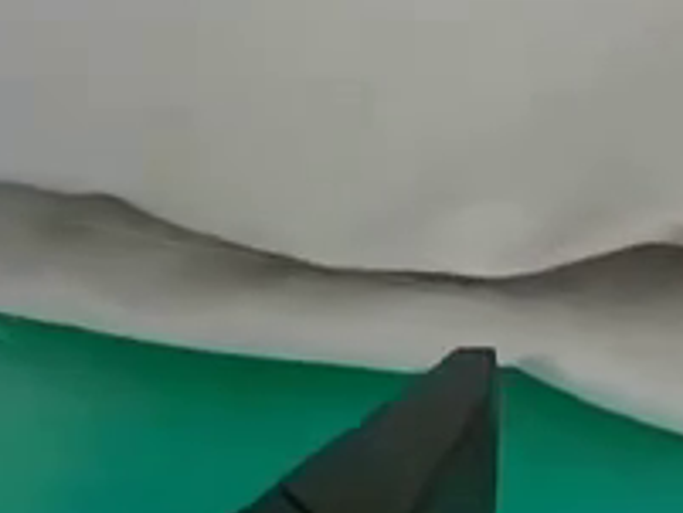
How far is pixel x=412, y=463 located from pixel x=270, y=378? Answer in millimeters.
94 mm
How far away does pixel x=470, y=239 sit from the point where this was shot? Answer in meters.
0.157 m
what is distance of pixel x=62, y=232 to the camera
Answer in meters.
0.164 m
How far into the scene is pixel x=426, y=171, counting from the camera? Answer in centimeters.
15.7 cm
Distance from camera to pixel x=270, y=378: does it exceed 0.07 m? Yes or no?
yes
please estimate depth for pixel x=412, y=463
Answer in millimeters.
78 mm
